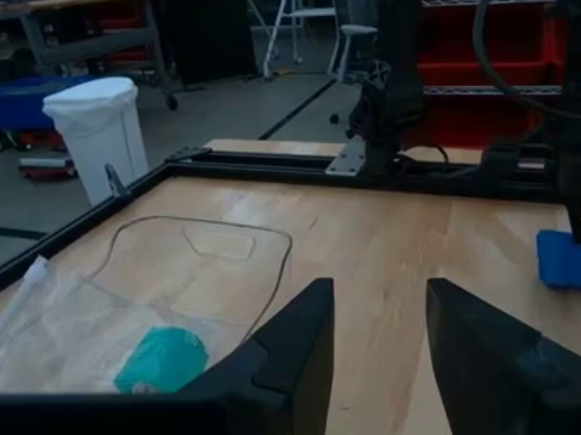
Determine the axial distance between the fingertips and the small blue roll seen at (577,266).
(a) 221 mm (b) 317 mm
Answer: (b) 317 mm
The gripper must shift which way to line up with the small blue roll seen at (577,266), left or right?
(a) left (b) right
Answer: (b) right
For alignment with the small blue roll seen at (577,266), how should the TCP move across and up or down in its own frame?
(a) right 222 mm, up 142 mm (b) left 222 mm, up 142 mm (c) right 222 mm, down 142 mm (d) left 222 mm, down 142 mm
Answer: (c) right 222 mm, down 142 mm
